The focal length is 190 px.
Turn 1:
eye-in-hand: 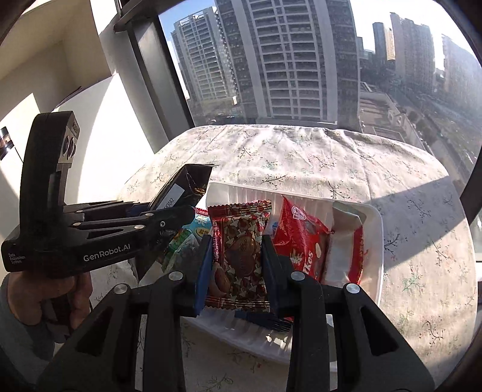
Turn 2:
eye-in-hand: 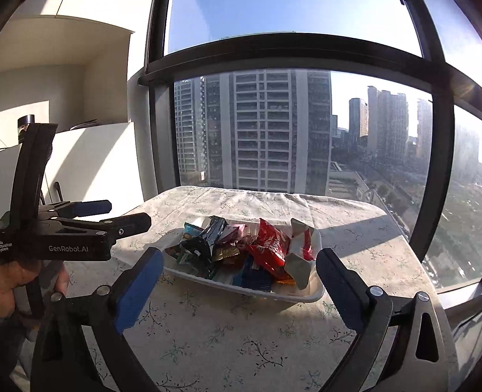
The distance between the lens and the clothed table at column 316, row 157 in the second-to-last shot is 0.339m.
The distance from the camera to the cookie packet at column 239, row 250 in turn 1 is 0.110m.
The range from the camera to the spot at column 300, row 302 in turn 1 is 0.061m.
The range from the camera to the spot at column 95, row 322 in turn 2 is 0.044m.
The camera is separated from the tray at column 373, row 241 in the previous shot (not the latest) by 0.166m.
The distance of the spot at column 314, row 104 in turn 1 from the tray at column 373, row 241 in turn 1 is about 0.392m.
